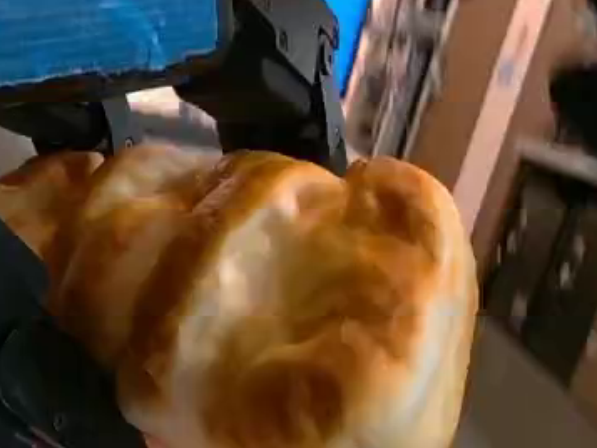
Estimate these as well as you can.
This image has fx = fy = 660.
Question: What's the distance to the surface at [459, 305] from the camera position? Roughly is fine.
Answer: Close to 10 cm.

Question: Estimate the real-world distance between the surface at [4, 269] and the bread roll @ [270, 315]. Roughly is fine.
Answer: Close to 4 cm.

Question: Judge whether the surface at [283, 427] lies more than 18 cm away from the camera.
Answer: No

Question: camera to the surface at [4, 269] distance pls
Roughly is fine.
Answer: Depth: 8 cm.

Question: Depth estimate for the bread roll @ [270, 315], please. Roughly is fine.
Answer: Looks like 9 cm.

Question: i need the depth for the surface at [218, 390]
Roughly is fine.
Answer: 9 cm or so.

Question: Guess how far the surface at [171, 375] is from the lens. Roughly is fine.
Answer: The surface at [171, 375] sits about 9 cm away.

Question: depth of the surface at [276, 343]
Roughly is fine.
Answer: I'd say 9 cm.

